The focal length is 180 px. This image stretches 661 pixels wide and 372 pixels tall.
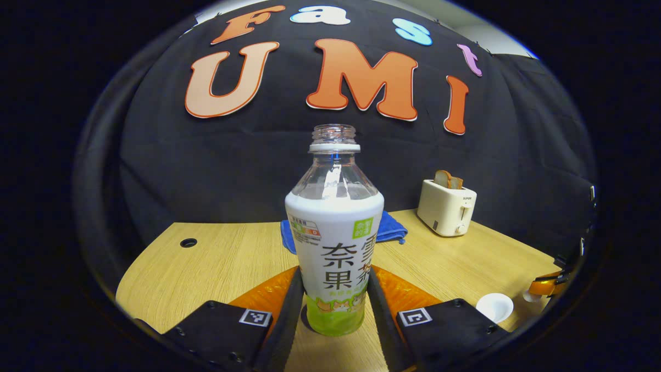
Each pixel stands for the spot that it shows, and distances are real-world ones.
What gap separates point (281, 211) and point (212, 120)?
14.97 inches

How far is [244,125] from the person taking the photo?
41.5cm

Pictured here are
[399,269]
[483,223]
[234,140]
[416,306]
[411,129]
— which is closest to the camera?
[416,306]

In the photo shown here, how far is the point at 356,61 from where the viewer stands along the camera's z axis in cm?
40.5

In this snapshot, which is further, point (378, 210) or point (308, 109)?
point (308, 109)

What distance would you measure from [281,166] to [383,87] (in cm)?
41.9

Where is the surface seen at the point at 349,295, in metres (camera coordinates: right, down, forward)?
(0.012, 0.085, 0.098)

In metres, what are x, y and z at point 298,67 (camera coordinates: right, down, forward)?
(-0.092, -0.385, 0.386)

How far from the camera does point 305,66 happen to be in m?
0.389

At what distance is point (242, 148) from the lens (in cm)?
43.4

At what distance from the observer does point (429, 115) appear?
521mm

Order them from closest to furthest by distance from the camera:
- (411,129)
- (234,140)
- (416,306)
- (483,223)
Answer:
(416,306)
(234,140)
(411,129)
(483,223)

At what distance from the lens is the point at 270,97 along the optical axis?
40.5 centimetres

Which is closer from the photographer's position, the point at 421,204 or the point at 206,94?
the point at 206,94

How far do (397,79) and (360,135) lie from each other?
0.271 meters

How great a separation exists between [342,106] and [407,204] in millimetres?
467

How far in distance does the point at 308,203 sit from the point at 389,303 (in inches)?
3.17

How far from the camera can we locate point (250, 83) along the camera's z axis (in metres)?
0.375

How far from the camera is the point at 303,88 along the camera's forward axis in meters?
0.414

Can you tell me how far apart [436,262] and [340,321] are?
324 mm

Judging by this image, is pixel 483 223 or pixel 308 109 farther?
pixel 483 223

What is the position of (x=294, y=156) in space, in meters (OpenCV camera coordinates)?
(-0.101, -0.095, 0.478)

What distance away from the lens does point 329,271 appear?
89 millimetres
